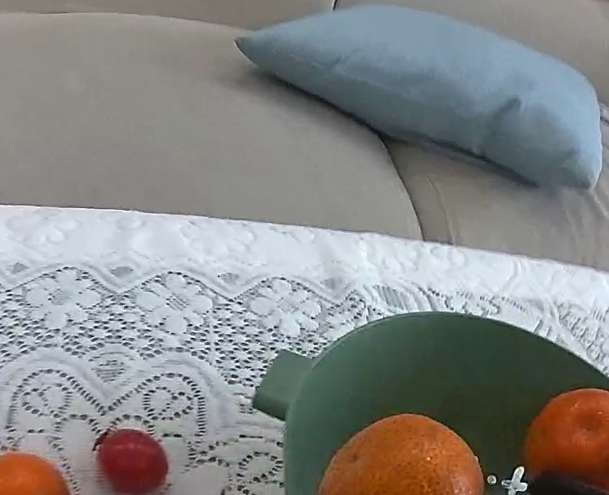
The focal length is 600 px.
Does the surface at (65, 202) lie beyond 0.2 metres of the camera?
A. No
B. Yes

B.

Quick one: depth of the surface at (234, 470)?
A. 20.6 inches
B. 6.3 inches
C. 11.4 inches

C.

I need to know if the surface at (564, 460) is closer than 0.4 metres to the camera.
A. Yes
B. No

A.

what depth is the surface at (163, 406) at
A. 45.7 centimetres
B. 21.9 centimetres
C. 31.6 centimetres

C.

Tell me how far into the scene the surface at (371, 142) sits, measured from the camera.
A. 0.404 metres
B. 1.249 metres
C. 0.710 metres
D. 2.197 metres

C.

